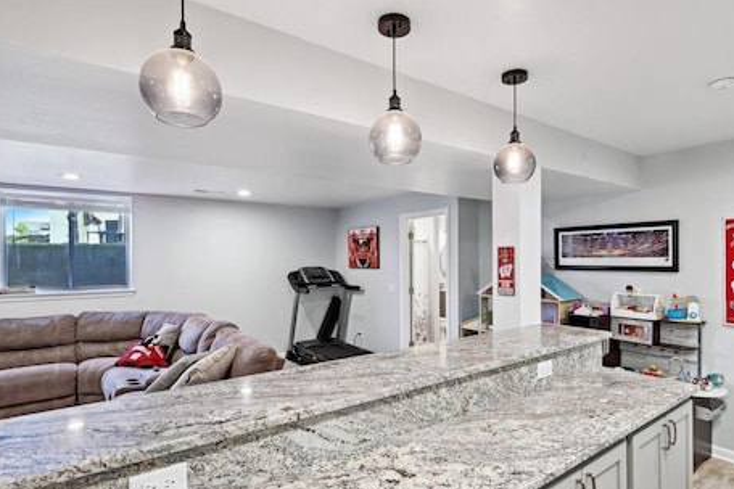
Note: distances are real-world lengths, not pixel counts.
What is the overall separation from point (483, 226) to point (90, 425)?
4.79m

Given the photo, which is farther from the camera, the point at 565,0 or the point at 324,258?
the point at 324,258

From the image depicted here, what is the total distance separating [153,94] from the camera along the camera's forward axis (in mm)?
1187

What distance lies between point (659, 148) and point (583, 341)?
2138mm

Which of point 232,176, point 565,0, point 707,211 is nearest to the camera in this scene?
point 565,0

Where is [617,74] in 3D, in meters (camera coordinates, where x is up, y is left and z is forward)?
(0.85, -1.26, 2.13)

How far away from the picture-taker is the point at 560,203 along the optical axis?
175 inches

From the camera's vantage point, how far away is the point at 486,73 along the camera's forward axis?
7.04 ft

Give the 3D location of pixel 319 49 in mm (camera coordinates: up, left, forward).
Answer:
(844, 198, 1939)

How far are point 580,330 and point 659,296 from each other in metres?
1.53

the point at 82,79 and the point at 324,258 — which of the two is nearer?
the point at 82,79

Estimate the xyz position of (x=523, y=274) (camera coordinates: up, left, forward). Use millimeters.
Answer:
(-198, -1035, 2813)

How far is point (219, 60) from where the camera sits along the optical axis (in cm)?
171

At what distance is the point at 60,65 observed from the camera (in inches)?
58.7

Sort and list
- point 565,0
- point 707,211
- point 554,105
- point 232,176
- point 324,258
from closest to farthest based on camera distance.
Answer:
1. point 565,0
2. point 554,105
3. point 707,211
4. point 232,176
5. point 324,258

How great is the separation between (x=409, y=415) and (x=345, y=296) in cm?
560

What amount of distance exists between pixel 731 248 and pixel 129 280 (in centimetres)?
628

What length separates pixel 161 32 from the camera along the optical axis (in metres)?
1.61

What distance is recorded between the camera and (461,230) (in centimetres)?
519

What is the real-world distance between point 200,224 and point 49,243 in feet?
5.41

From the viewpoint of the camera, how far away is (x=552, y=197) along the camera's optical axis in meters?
4.35

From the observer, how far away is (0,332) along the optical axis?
15.0ft

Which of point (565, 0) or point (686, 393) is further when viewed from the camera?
point (686, 393)
